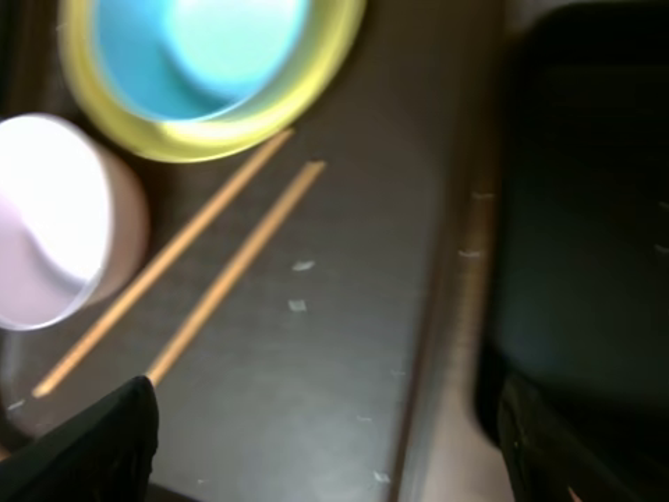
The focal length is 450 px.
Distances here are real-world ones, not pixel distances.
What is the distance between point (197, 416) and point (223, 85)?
19.9cm

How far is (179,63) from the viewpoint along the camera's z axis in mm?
271

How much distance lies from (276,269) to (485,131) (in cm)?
13.4

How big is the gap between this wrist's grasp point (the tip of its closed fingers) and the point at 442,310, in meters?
0.15

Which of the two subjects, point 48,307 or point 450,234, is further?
point 48,307

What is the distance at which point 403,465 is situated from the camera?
239 mm

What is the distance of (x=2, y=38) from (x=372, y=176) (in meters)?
0.27

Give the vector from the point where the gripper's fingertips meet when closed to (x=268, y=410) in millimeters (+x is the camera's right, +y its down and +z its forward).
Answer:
(-35, 58, 166)

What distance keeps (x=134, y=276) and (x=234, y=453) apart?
12.6cm

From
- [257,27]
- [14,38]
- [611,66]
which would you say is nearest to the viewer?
[611,66]

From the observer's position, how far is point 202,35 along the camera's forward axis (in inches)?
10.55

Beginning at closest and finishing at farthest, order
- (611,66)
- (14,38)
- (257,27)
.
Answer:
1. (611,66)
2. (257,27)
3. (14,38)

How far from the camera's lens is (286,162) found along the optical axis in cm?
25.9

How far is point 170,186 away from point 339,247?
11.5cm

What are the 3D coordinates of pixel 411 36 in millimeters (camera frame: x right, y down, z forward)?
(41, -114, 241)

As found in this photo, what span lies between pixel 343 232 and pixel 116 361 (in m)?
0.17

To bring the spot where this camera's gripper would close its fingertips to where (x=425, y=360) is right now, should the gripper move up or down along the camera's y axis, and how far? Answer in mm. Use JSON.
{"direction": "down", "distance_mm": 22}

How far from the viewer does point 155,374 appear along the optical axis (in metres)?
0.28

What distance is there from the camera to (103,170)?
24.0 centimetres

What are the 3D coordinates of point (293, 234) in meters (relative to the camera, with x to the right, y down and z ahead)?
(-0.023, -0.009, 0.257)

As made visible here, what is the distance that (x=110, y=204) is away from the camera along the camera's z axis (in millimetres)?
238

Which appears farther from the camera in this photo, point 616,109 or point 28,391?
point 28,391

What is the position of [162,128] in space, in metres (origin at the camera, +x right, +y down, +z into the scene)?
(-0.105, -0.074, 0.271)

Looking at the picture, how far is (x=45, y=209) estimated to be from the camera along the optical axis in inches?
11.67

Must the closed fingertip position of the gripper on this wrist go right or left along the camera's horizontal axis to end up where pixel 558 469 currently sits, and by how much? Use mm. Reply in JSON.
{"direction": "right", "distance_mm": 38}

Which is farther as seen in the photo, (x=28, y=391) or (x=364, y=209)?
(x=28, y=391)

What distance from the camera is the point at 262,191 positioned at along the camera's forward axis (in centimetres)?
26.2
